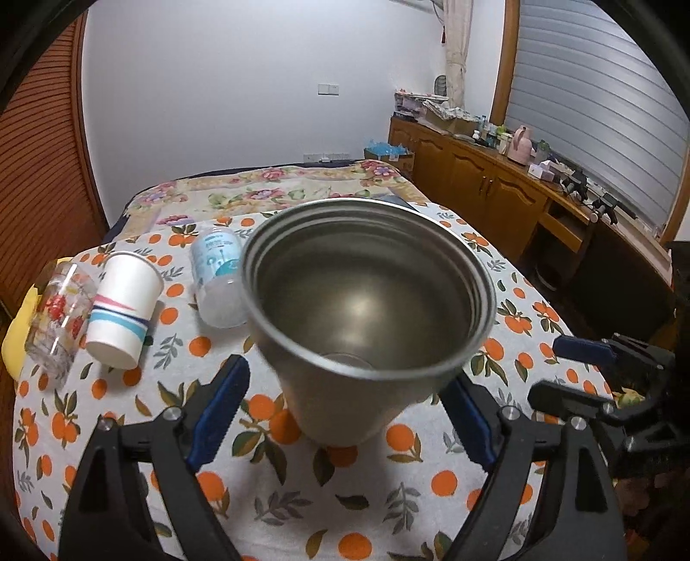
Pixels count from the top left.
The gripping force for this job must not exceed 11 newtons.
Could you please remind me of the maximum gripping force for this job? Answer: 11 newtons.
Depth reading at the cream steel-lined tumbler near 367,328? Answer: Around 0.14m.
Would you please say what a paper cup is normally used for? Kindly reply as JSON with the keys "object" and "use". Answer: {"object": "paper cup", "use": "holding drinks"}
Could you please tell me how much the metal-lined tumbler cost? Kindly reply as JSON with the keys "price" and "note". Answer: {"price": null, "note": "Sorry, the price can't be told from the photo."}
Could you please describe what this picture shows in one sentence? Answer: A metal-lined tumbler is in front of a robotic gripper, with a few other cups on a cloth patterned with oranges and leaves, in a room with wooden furniture.
